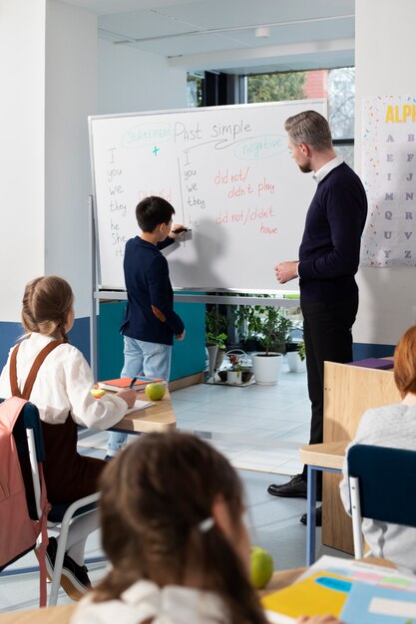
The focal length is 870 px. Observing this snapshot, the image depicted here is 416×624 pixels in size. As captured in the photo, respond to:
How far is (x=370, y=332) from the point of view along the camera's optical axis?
4.25 metres

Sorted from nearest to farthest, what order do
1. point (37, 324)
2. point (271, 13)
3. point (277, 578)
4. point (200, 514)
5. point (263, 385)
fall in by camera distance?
point (200, 514), point (277, 578), point (37, 324), point (271, 13), point (263, 385)

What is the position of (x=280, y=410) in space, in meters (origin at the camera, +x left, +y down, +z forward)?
(-0.55, 0.74, 6.61)

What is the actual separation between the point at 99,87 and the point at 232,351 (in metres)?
3.05

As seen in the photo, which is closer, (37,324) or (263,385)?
(37,324)

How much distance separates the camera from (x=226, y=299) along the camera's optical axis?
15.3ft

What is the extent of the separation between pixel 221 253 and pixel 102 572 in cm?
190

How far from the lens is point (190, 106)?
823 cm

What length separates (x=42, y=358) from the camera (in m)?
2.83

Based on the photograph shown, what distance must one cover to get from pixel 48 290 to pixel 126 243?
6.33 feet

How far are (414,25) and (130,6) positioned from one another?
6.20 ft

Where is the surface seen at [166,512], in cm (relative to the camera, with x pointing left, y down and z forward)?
(5, 23, 100)

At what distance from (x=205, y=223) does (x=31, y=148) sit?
1260mm

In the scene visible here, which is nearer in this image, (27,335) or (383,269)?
(27,335)

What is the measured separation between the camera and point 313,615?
128cm

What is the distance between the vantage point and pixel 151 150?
15.9 feet

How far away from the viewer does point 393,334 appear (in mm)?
4207

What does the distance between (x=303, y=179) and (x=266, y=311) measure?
13.1ft

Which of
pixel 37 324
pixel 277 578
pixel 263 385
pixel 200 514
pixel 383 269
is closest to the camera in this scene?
pixel 200 514

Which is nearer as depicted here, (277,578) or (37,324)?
(277,578)

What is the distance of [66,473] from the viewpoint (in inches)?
112

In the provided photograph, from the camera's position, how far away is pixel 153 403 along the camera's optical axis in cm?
312

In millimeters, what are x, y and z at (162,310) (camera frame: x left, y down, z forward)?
(235, -8, 4469)
